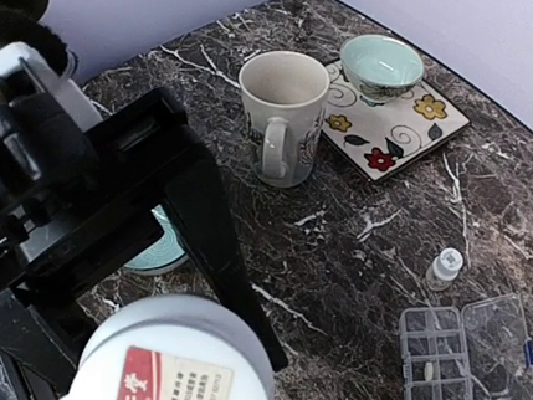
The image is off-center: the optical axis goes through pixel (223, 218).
Please provide the camera-relative position of the flowered mug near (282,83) as an (x, y, z) triple in centimeters, using the convention x right, y down, z forward.
(6.5, -14.6, 44.6)
